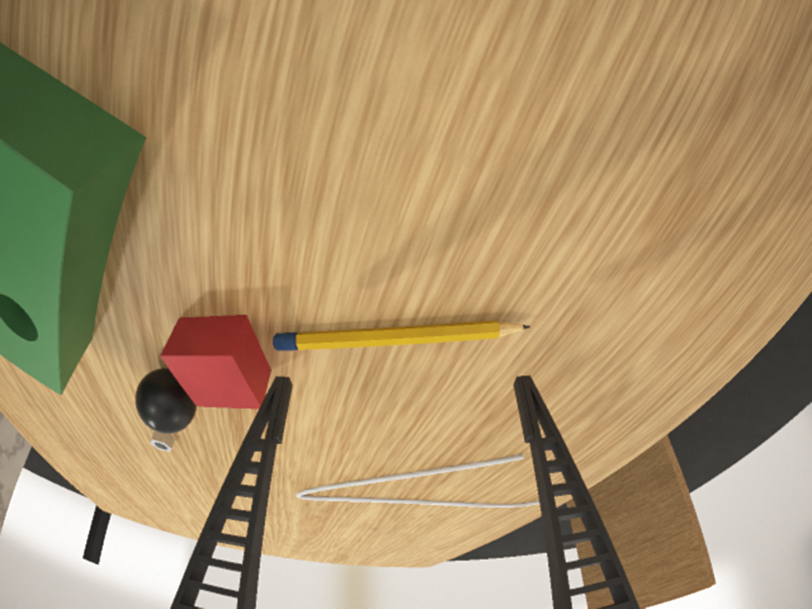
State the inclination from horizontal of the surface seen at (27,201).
0 deg.
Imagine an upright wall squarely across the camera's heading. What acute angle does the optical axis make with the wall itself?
42 deg.
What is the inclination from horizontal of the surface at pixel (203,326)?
90 deg.
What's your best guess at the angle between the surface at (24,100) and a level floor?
90 deg.
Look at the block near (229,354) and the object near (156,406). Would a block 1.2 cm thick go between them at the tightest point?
No.
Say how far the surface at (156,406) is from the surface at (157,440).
9.9 cm.
